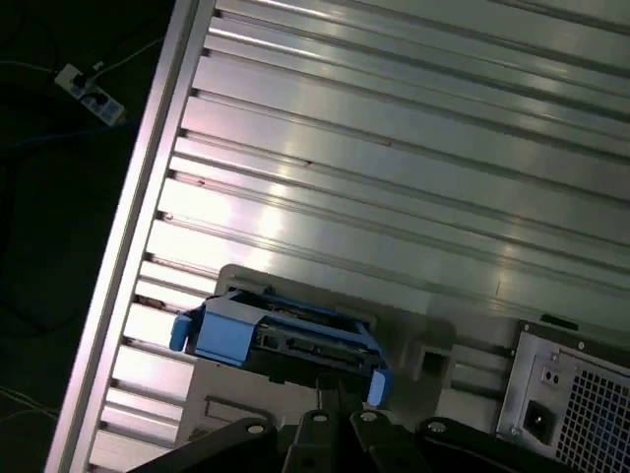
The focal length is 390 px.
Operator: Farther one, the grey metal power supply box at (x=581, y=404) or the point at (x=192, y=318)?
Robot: The grey metal power supply box at (x=581, y=404).
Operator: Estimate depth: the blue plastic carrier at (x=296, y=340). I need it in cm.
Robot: 20.5 cm or so.
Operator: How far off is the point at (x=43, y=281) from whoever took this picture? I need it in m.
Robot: Its depth is about 1.204 m.
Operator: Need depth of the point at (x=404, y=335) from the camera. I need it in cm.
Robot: Somewhere near 35.0 cm.
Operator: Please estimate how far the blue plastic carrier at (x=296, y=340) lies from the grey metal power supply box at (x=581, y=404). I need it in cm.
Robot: Best guess: 21.9 cm.
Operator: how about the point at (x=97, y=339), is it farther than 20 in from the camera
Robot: No.
